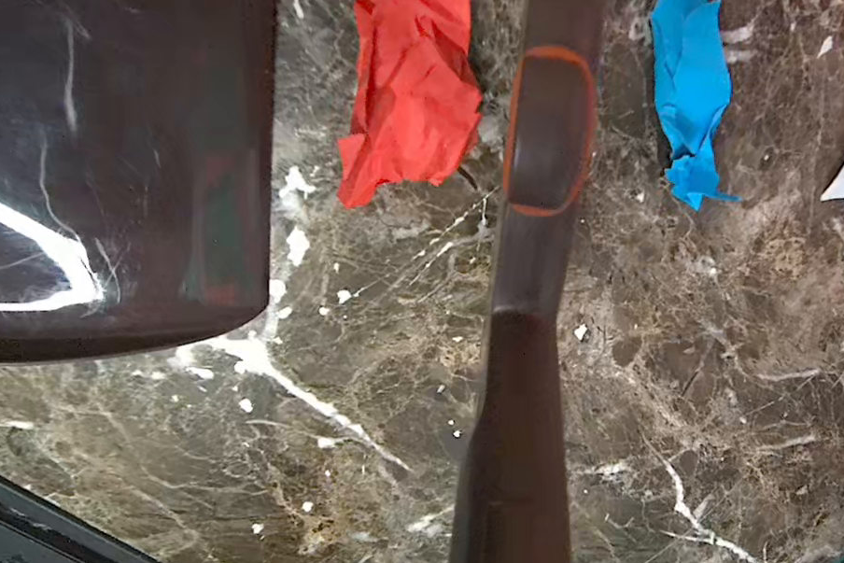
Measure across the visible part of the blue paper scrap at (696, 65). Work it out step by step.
Physical span ~ 2.8 cm
Edges: (654, 66), (726, 65)
Span in pixels = sqrt((726 - 654)**2 + (66 - 65)**2) = 72 px
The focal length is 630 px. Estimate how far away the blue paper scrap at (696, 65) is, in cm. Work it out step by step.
Distance = focal length * physical span / span in pixels = 630 * 2.8 / 72 = 24.5 cm
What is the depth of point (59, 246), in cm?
22.6
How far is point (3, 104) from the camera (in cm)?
20.1
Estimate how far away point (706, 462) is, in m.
0.379
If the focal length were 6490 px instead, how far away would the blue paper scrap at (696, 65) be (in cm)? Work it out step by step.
Distance = focal length * physical span / span in pixels = 6490 * 2.8 / 72 = 252.4 cm
